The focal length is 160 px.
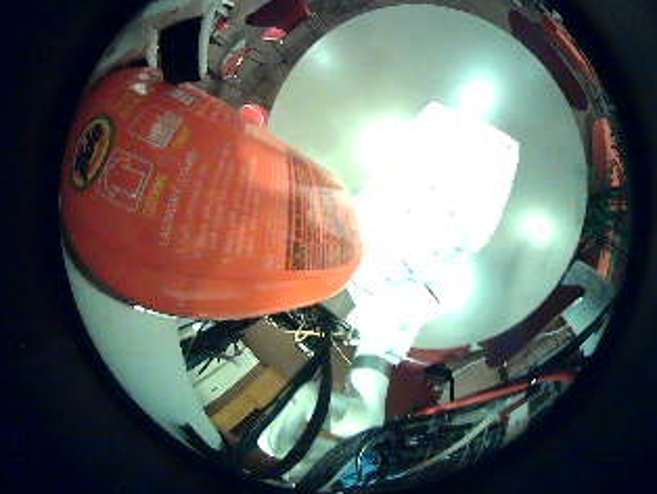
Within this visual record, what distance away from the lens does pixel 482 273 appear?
23.1cm

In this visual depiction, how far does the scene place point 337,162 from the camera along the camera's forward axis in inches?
11.25

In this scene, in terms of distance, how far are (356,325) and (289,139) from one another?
48.8 centimetres

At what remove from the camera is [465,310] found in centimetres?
26.7

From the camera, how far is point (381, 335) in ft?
1.056

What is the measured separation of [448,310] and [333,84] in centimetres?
58.0

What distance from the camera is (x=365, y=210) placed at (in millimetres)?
271

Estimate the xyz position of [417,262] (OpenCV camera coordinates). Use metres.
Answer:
(0.157, 0.035, 0.258)

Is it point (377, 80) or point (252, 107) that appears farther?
point (252, 107)

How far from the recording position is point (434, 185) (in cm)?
20.6

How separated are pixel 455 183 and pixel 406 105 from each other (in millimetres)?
178

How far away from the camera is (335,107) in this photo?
249 millimetres

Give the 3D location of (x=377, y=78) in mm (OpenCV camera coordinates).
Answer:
(94, -343, 190)

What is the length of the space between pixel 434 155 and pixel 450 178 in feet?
0.160

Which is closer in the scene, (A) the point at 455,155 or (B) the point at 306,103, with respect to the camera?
(A) the point at 455,155

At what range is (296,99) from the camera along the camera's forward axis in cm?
27.9

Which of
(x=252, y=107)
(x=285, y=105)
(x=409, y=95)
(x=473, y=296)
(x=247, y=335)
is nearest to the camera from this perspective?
(x=409, y=95)

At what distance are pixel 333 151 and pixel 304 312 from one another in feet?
1.889

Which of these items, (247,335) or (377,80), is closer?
(377,80)

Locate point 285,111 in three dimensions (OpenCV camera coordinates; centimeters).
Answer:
(-12.5, -33.6, 30.1)

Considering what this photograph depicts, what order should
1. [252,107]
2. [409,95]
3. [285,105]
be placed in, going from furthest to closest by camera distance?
[252,107]
[285,105]
[409,95]

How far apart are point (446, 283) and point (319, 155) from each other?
1.257ft

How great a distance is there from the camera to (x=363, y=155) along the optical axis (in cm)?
26.1
